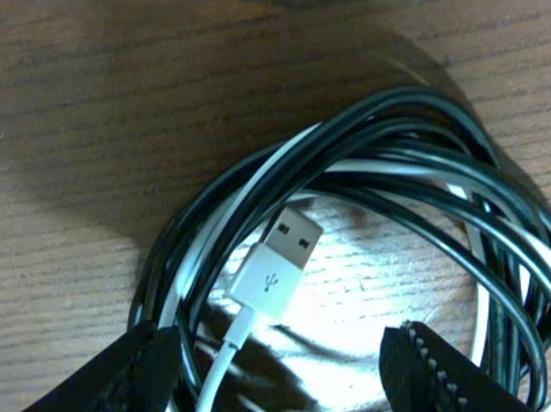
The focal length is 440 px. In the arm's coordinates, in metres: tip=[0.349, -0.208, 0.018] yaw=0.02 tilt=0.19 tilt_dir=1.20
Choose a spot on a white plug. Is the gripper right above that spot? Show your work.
White plug: pixel (282, 253)
Going straight down, the gripper lands at: (276, 337)
Gap right in the image ≈ 0.002 m
Gap up in the image ≈ 0.017 m
Image right, in the arm's axes = (cos(yaw), sin(yaw)) = (cos(0.02), sin(0.02)) = (1.000, 0.020)
Image up, in the arm's axes = (-sin(yaw), cos(yaw)) = (-0.020, 1.000)
Move = gap right · image right + gap up · image up = 0.002 · (1.000, 0.020) + 0.017 · (-0.020, 1.000) = (0.002, 0.017) m
Goal = tip + move = (0.349, -0.208) + (0.002, 0.017) = (0.351, -0.191) m
Distance to move = √(0.002² + 0.017²) = 0.017 m
Lined up (within 0.02 m)? 0.017 < 0.02, so yes
